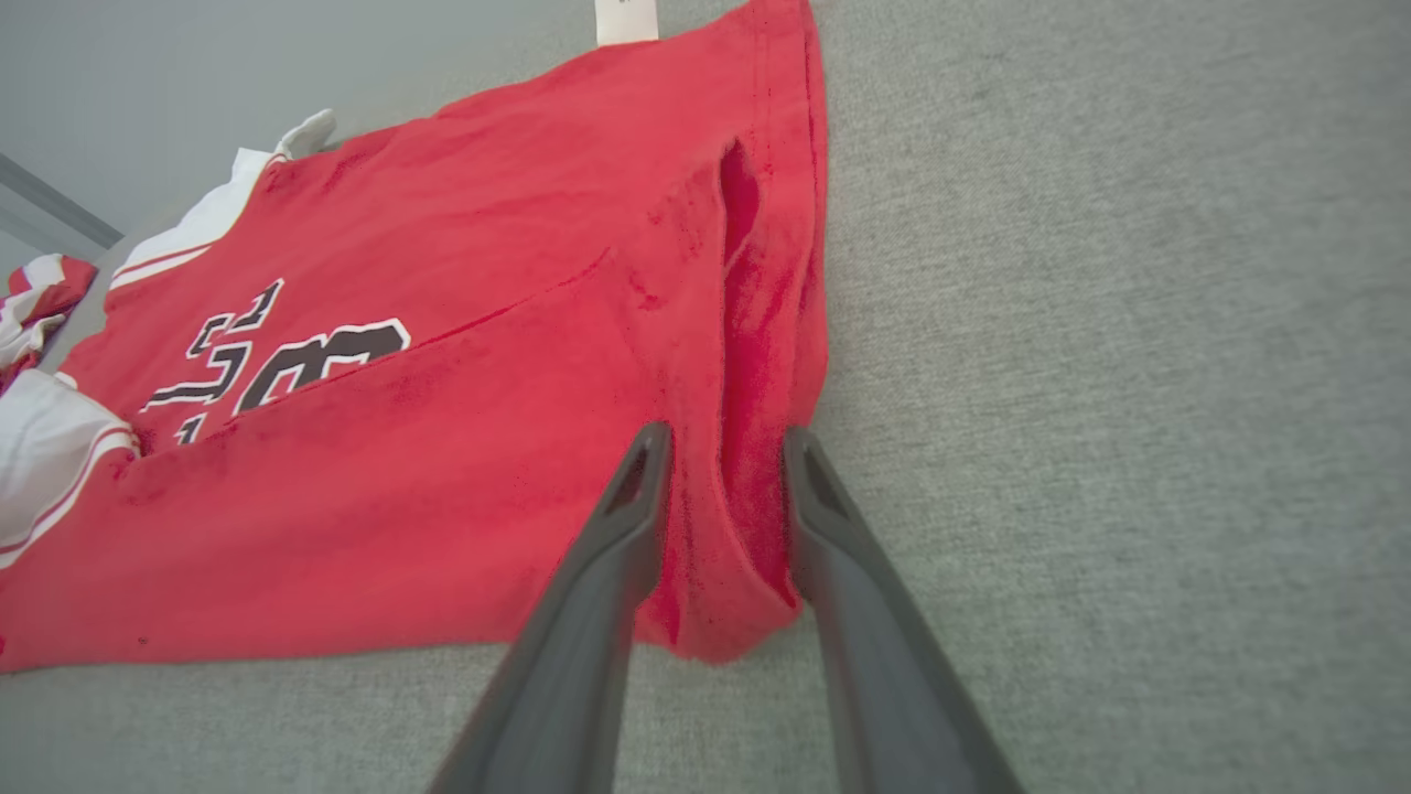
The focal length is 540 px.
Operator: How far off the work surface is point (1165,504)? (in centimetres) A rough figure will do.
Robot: 0 cm.
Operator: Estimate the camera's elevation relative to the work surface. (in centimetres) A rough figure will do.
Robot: 12 cm.
